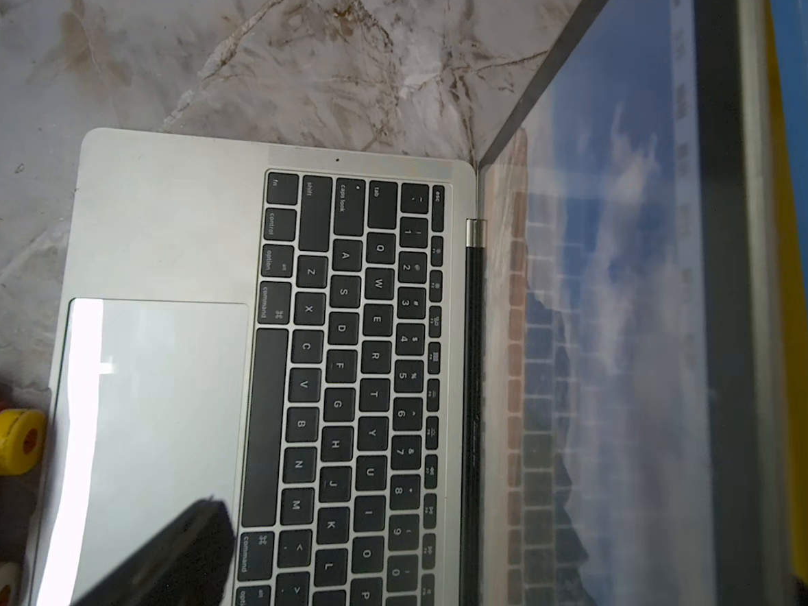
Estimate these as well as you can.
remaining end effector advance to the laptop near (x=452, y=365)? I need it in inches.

5.9 in

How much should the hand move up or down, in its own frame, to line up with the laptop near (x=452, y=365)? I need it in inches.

3.3 in down

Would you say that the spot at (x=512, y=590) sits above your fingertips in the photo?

no

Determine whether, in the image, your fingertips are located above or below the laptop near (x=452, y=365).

below

